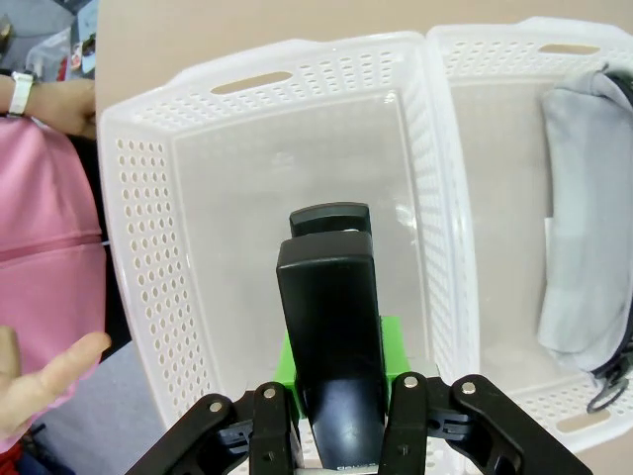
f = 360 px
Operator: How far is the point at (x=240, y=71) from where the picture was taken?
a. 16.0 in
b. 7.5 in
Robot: b
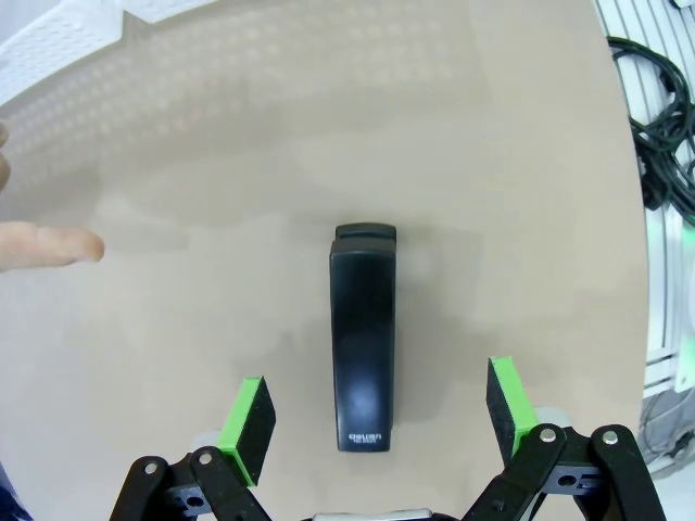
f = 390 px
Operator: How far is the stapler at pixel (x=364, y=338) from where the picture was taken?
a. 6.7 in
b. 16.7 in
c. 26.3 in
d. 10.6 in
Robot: a
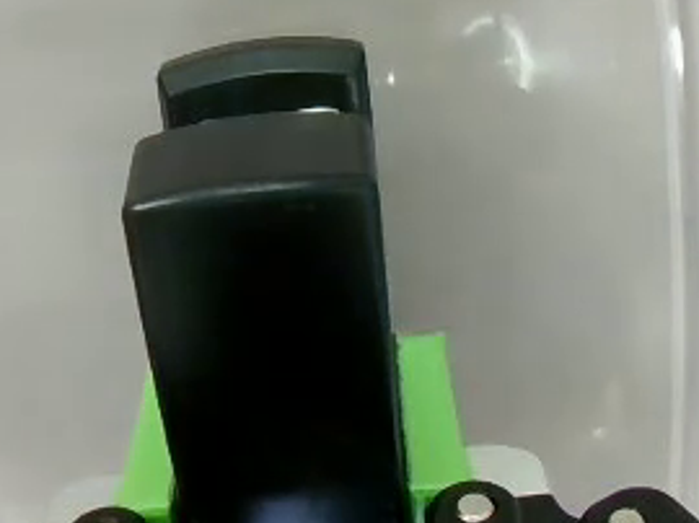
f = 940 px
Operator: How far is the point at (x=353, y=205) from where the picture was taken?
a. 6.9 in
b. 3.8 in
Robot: b
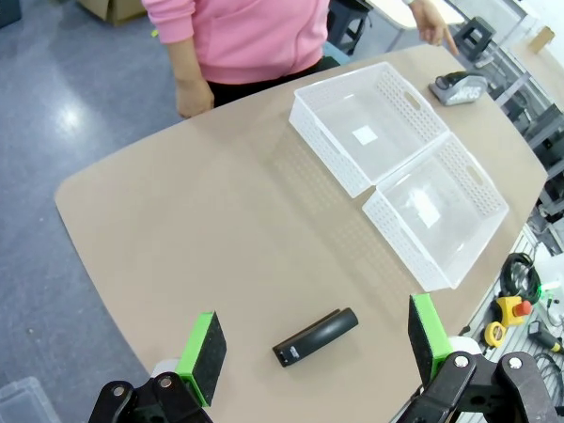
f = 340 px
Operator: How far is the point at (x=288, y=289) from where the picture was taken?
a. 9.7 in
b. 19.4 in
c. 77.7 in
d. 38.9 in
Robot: b
